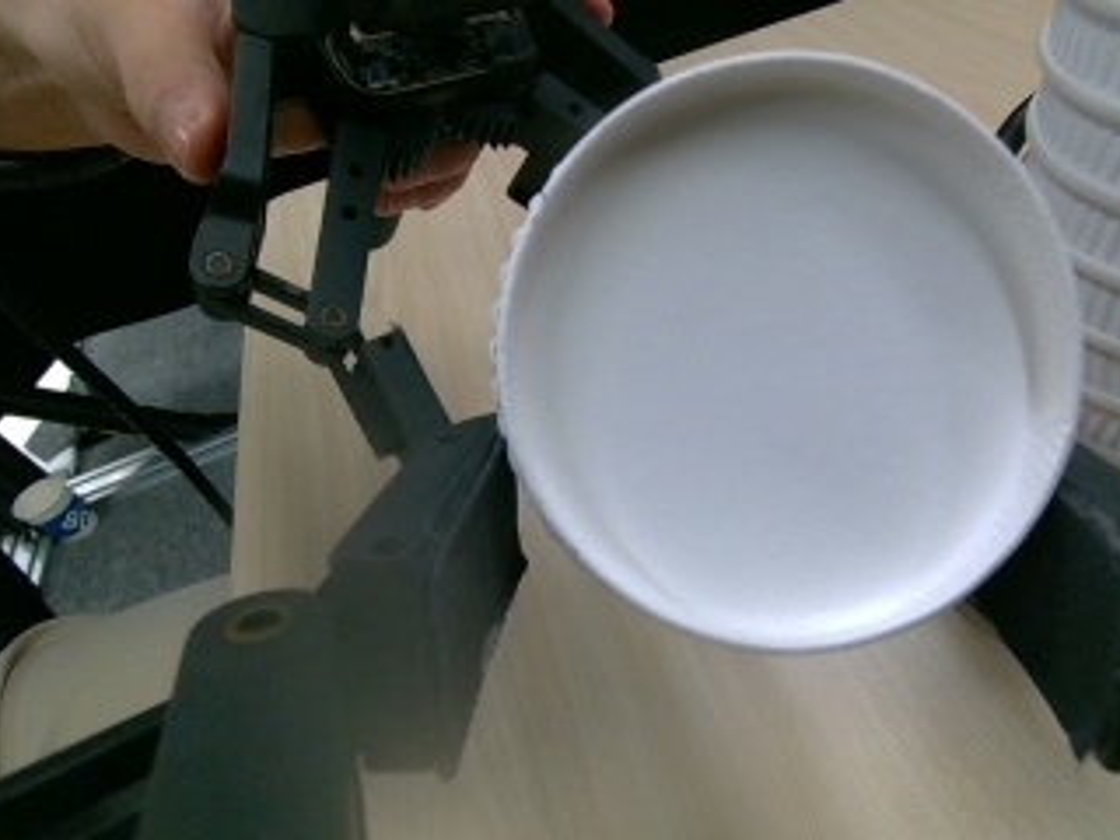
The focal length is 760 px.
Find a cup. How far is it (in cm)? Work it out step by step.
Pixel: (50, 505)
Opposite edges: (28, 486), (79, 538)
Apparent span = sqrt((79 - 28)^2 + (538 - 486)^2) = 73 px
True span ≈ 12.1 cm
Depth = focal length * true span / apparent span = 760 * 12.1 / 73 = 126.0 cm
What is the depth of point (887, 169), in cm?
7.5
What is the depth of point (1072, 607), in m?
0.08
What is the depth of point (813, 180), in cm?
7.5
